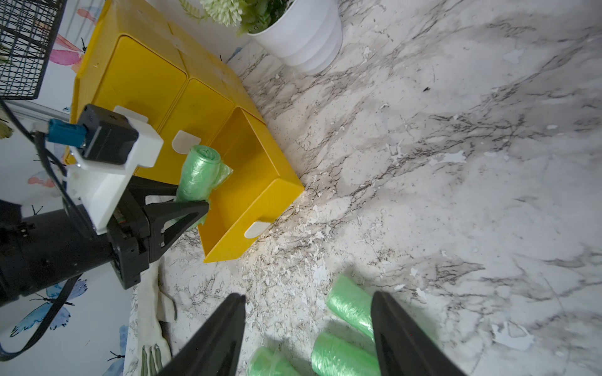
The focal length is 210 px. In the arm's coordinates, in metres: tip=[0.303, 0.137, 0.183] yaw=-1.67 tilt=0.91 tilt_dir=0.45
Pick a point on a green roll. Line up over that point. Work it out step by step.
Green roll: pixel (337, 359)
Going straight down, the gripper lands at: (392, 274)
Error right in the picture ≈ -0.056 m
Error up in the picture ≈ -0.081 m
Picture right, in the arm's axes = (cos(yaw), sin(yaw)) = (cos(-1.67), sin(-1.67)) = (-0.099, -0.995)
Picture up, in the arm's axes = (-sin(yaw), cos(yaw)) = (0.995, -0.099)
Move = error right × picture right + error up × picture up = -0.056 × (-0.099, -0.995) + (-0.081) × (0.995, -0.099) = (-0.075, 0.064) m
Target = tip + move = (0.303, 0.137) + (-0.075, 0.064) = (0.228, 0.201) m
Distance to move = √((-0.075)² + 0.064²) = 0.099 m
Already lined up (within 0.02 m)? 0.099 ≥ 0.02, so no
